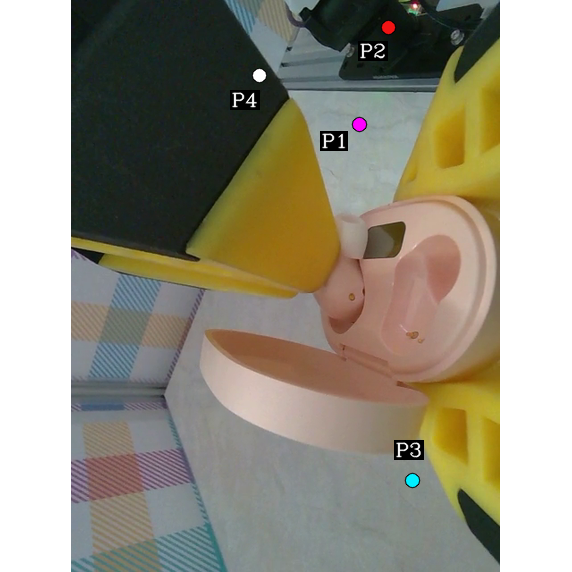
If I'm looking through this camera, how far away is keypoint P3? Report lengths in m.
0.331 metres
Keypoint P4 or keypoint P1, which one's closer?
keypoint P4
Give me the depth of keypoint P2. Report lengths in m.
0.394 metres
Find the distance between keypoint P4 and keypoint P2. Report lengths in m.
0.440 metres
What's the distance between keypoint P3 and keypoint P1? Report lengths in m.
0.437 metres
